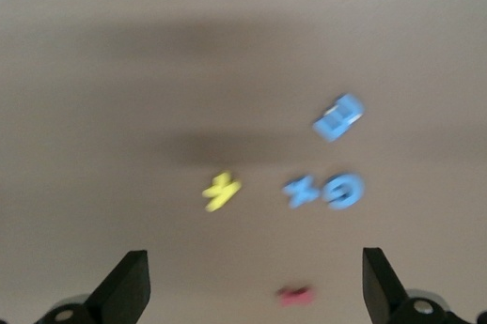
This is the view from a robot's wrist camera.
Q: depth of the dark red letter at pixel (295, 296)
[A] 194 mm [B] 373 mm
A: B
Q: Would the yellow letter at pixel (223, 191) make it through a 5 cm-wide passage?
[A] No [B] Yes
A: B
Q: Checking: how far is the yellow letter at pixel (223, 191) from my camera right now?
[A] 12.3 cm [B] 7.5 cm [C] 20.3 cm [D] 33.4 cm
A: D
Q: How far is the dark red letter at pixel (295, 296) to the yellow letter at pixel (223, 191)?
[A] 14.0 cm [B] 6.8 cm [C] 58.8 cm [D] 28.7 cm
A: A
